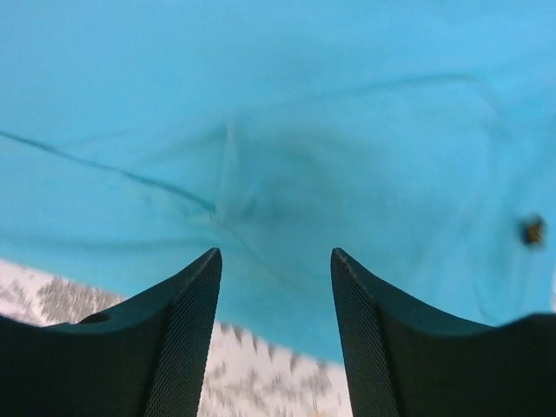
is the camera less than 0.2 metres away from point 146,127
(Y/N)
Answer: N
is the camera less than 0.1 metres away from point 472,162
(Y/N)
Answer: N
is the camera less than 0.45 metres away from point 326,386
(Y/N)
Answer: Y
